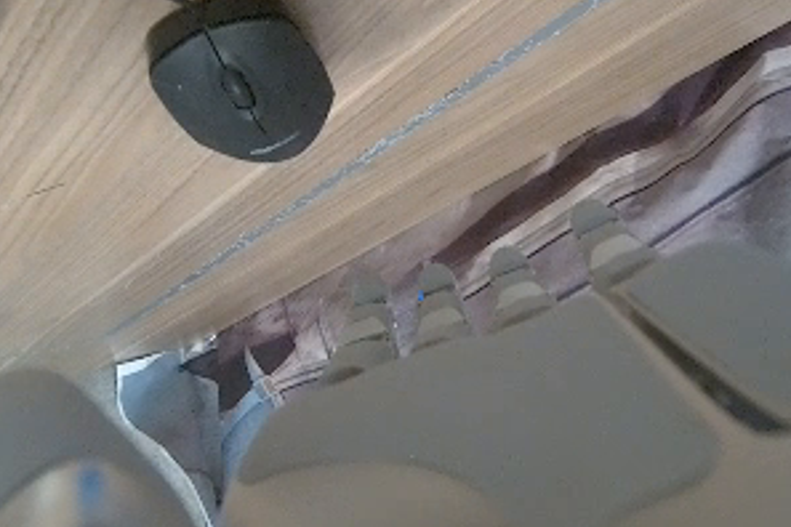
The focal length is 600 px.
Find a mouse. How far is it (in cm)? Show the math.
Pixel: (241, 78)
Opposite edges: (178, 121), (304, 37)
Apparent size = sqrt((304 - 178)^2 + (121 - 37)^2) = 151 px
Actual size: about 5.5 cm
Distance from the camera = focal length * actual size / apparent size = 600 * 5.5 / 151 = 21.9 cm
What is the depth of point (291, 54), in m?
0.213
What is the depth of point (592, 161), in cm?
56.5
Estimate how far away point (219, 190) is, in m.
0.368
